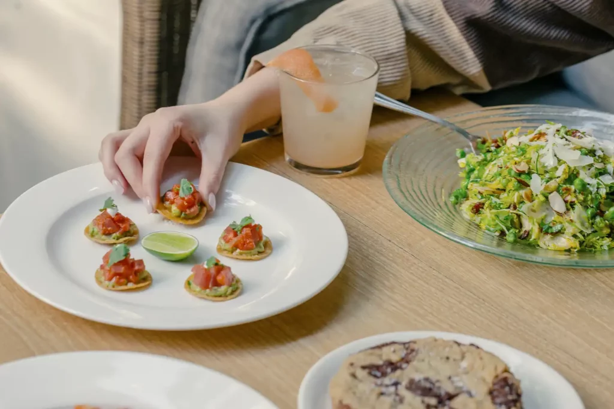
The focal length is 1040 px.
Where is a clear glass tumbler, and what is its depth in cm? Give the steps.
Location: (328, 111)
Edges: (312, 173), (346, 49)
Size in the image = sqrt((346 - 312)**2 + (173 - 49)**2) = 129 px
Physical size ~ 11.4 cm
Distance = focal length * physical size / size in the image = 1040 * 11.4 / 129 = 91.9 cm
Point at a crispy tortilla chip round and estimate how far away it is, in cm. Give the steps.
Location: (210, 297)
Edges: (183, 287), (240, 293)
Size in the image = sqrt((240 - 183)**2 + (293 - 287)**2) = 57 px
Physical size ~ 4.1 cm
Distance = focal length * physical size / size in the image = 1040 * 4.1 / 57 = 74.8 cm
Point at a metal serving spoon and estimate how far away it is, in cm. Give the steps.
Location: (425, 115)
Edges: (376, 96), (478, 139)
Size in the image = sqrt((478 - 376)**2 + (139 - 96)**2) = 111 px
Physical size ~ 10.3 cm
Distance = focal length * physical size / size in the image = 1040 * 10.3 / 111 = 96.5 cm
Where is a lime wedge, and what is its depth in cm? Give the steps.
Location: (170, 245)
Edges: (141, 244), (198, 247)
Size in the image = sqrt((198 - 141)**2 + (247 - 244)**2) = 57 px
Physical size ~ 4.4 cm
Distance = focal length * physical size / size in the image = 1040 * 4.4 / 57 = 80.3 cm
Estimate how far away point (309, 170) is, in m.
0.93
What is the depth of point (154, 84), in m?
1.28
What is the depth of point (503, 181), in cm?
85.6
